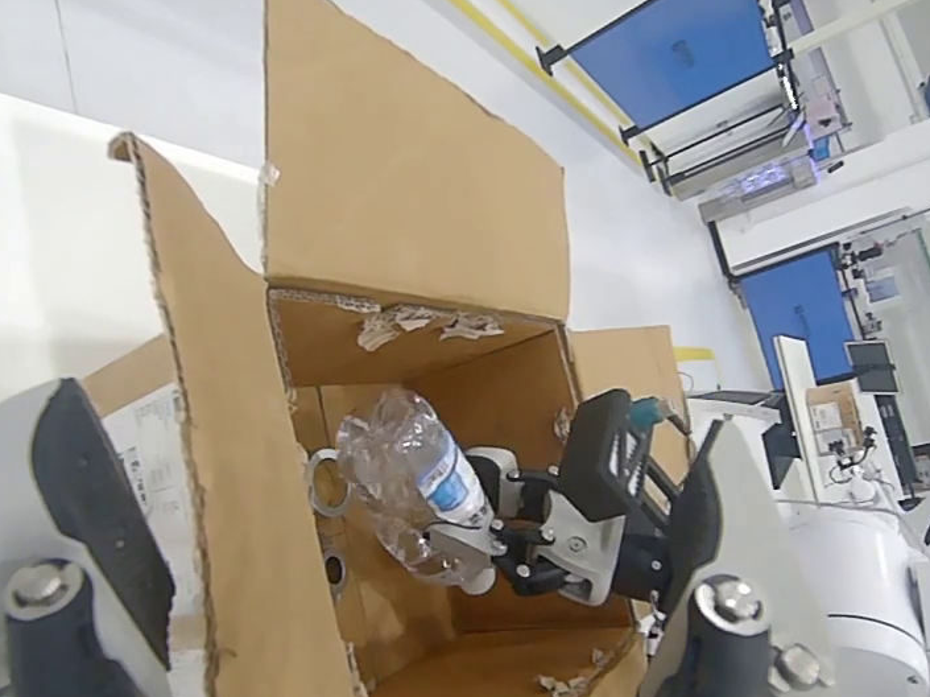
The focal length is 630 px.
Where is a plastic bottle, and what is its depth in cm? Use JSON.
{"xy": [403, 458], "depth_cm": 38.3}
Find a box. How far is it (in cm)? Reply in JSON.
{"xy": [414, 222], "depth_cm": 32.0}
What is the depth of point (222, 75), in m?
1.38
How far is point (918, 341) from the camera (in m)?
4.94
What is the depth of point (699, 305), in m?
4.51
